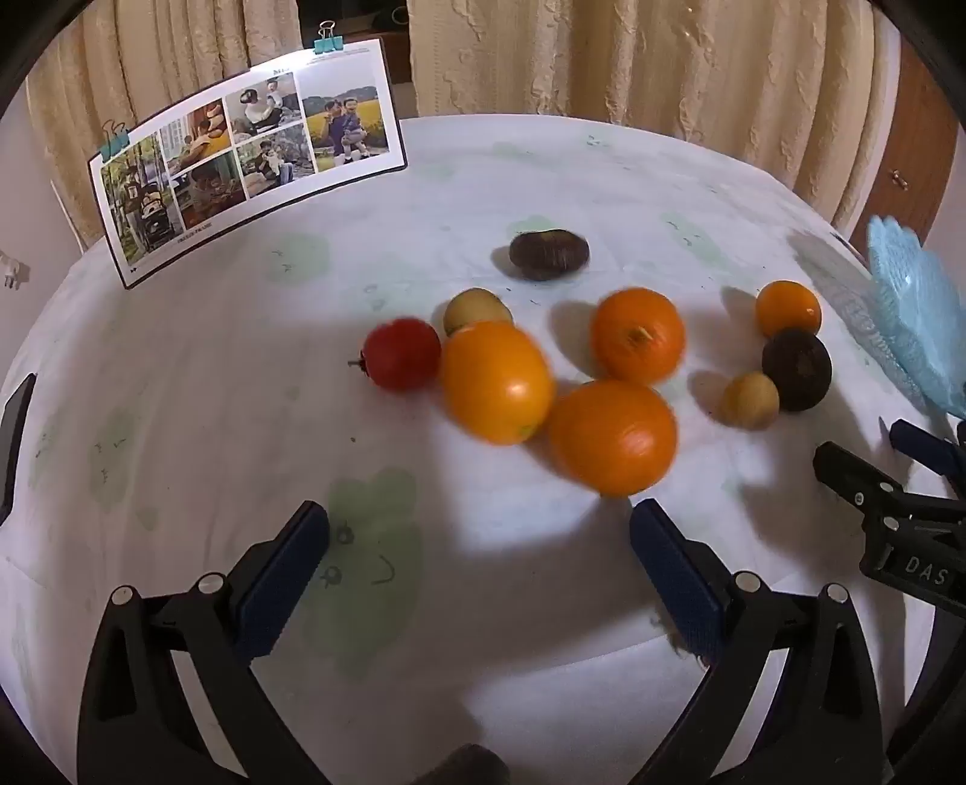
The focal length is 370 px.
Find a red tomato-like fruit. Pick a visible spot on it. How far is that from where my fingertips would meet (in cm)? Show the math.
Where the fingertips would meet: pixel (479, 496), depth ≈ 13.1 cm
Red tomato-like fruit: pixel (400, 352), depth ≈ 12.8 cm
Ahead = object depth - fingertip depth = 12.8 - 13.1 = -0.3 cm
Right of the fingertips ≈ -2.7 cm
Down from the fingertips ≈ -5.1 cm
Distance = √(ahead² + right² + down²) = √((-0.3)² + (-2.7)² + (-5.1)²) = 5.8 cm
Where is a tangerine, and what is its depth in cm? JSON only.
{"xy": [611, 432], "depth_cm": 9.7}
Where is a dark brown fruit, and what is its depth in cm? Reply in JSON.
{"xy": [548, 255], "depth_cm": 16.2}
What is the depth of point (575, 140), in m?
0.341
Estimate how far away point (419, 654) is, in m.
0.088
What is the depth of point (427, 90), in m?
0.443
